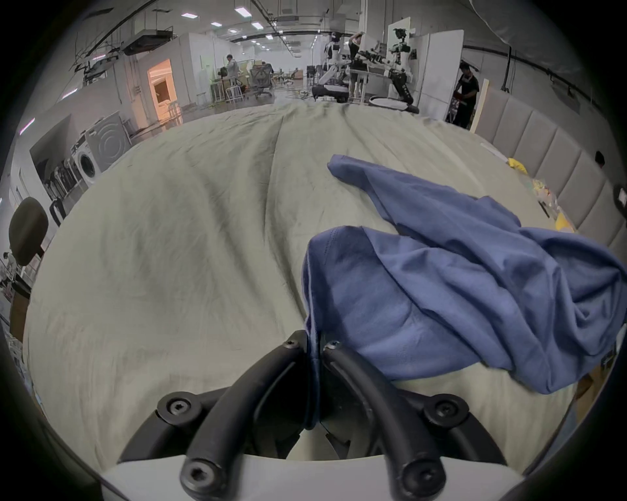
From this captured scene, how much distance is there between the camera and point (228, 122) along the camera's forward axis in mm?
456

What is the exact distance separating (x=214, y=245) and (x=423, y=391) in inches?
8.38

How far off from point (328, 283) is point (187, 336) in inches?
4.59

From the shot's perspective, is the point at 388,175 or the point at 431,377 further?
the point at 388,175

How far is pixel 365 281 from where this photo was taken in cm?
13.4

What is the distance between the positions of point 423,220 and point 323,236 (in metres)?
0.10

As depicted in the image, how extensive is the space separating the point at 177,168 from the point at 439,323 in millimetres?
440

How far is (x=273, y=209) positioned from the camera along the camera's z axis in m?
0.19

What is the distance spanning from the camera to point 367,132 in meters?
0.37

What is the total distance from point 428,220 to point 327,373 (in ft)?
0.49

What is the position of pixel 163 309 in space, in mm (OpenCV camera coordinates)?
(-129, 50, 121)

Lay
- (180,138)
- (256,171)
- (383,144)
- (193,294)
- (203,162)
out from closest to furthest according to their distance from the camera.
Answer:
1. (193,294)
2. (256,171)
3. (203,162)
4. (383,144)
5. (180,138)

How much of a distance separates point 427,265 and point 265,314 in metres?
0.13

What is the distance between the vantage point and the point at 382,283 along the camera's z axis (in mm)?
133

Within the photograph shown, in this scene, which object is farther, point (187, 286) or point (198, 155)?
point (198, 155)

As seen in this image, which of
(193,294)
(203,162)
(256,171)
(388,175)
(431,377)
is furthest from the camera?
(203,162)

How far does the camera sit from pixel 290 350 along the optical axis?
8.3 cm

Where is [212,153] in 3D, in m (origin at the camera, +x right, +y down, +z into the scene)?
(-0.197, -0.191, 0.295)

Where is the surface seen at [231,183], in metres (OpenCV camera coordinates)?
(-0.110, -0.091, 0.223)

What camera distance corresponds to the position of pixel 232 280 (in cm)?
14.1

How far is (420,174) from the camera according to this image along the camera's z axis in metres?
0.26

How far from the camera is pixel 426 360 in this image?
0.10m

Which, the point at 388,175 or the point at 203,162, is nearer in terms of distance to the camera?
the point at 388,175
